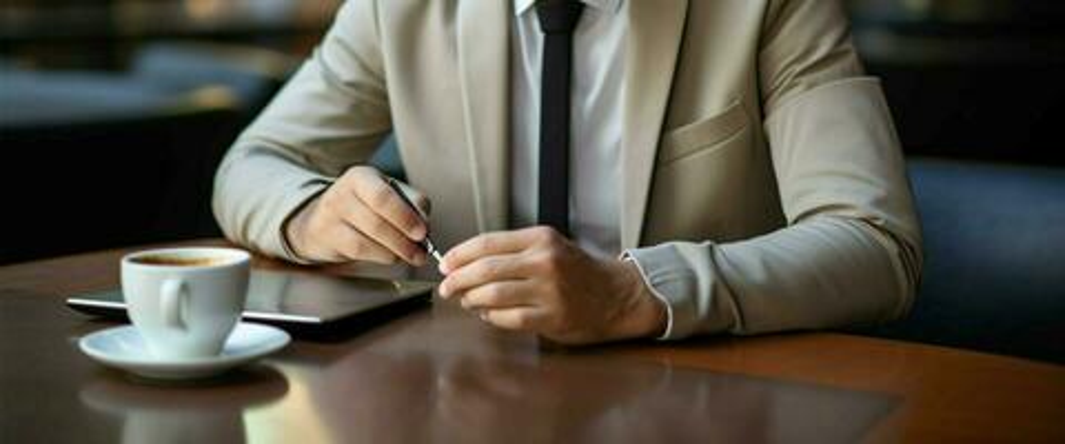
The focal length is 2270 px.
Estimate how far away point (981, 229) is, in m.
2.185
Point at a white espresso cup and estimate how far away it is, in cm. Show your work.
Location: (185, 298)
Opposite edges: (127, 309), (247, 287)
Size in the image = √((247 − 127)² + (309 − 287)²) = 122 px
Real size ≈ 7.9 cm
Depth = focal length × real size ÷ size in the image = 2270 × 7.9 ÷ 122 = 147.0 cm
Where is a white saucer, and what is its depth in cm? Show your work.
Location: (180, 369)
Opposite edges: (87, 354), (289, 340)
Size in the image = √((289 − 87)² + (354 − 340)²) = 202 px
Real size ≈ 13.6 cm
Depth = focal length × real size ÷ size in the image = 2270 × 13.6 ÷ 202 = 152.8 cm
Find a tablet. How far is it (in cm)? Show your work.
Location: (293, 298)
Opposite edges: (67, 303), (431, 289)
Size in the image = √((431 − 67)² + (303 − 289)²) = 364 px
Real size ≈ 27.2 cm
Depth = focal length × real size ÷ size in the image = 2270 × 27.2 ÷ 364 = 169.6 cm
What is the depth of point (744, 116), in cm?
197.3
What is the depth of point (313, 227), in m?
1.862
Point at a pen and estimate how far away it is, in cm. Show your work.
Location: (418, 212)
Opposite edges: (391, 178), (440, 260)
Size in the image = √((440 − 391)² + (260 − 178)²) = 96 px
Real size ≈ 7.5 cm
Depth = focal length × real size ÷ size in the image = 2270 × 7.5 ÷ 96 = 177.3 cm
